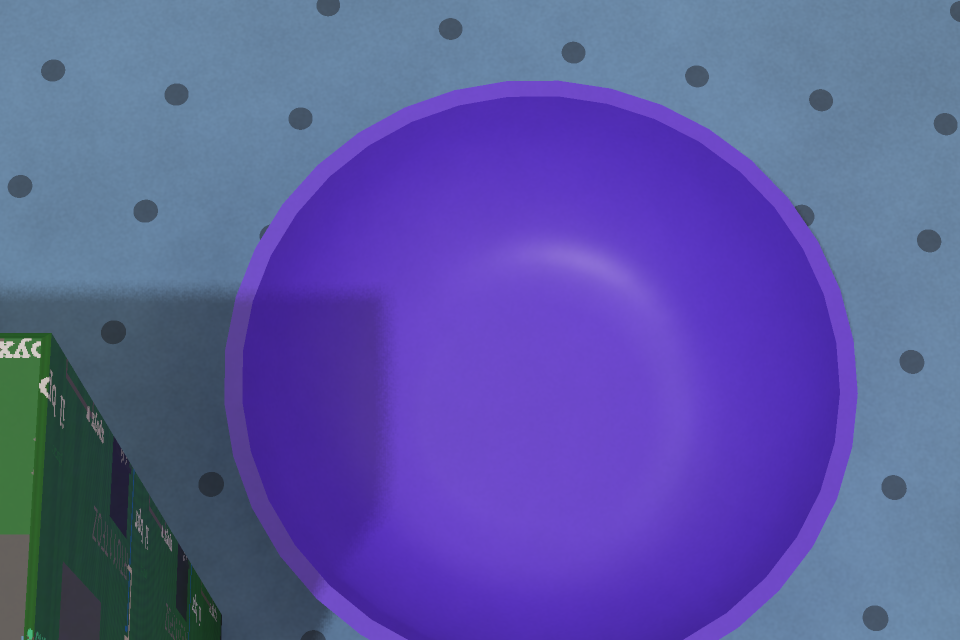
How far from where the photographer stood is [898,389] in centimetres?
37.9

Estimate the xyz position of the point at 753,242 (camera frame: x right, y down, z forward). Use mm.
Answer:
(48, -14, 365)

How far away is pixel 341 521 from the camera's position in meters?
0.357

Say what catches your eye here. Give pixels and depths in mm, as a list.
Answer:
- bowl (540, 374): 375 mm

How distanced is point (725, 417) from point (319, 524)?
76 millimetres

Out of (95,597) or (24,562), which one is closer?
(24,562)

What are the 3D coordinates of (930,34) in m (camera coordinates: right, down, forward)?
(0.088, -0.056, 0.401)

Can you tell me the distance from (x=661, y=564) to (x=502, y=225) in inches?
2.71

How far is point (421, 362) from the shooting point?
37.5cm

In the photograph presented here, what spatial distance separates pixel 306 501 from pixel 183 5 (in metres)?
0.107

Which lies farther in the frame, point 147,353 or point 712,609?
point 147,353

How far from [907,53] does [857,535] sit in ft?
0.316

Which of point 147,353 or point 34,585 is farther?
point 147,353

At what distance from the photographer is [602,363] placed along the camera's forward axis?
1.232 feet

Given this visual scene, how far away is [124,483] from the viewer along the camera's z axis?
24.8 centimetres

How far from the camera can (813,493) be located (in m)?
0.344

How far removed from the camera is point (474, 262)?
0.379m

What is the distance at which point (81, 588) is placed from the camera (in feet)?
0.713
